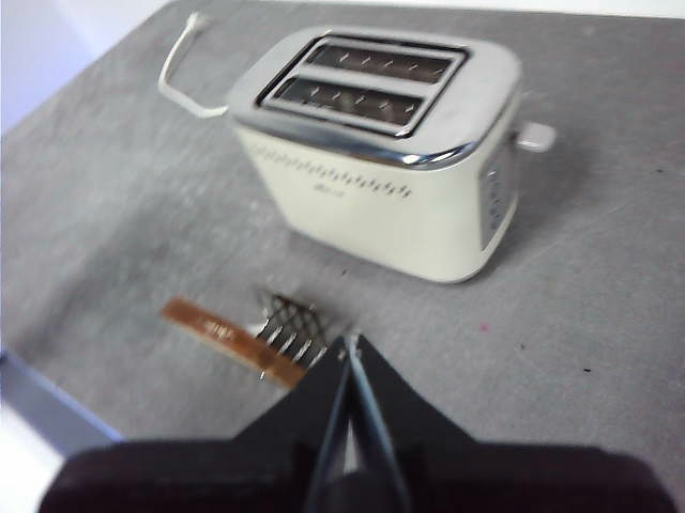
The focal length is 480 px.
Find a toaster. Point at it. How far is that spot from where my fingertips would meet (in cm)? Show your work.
Where the fingertips would meet: pixel (354, 370), depth ≈ 12.3 cm
Toaster: pixel (376, 193), depth ≈ 39.5 cm
Forward = object depth - fingertip depth = 39.5 - 12.3 = 27.2 cm
Right of the fingertips ≈ 2.0 cm
Down from the fingertips ≈ -8.0 cm
Straight-line distance = sqrt(forward^2 + right^2 + down^2) = sqrt(27.2^2 + 2.0^2 + (-8.0)^2) = 28.4 cm
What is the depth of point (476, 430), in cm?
40.0
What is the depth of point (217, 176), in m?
0.675
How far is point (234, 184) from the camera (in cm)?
65.7
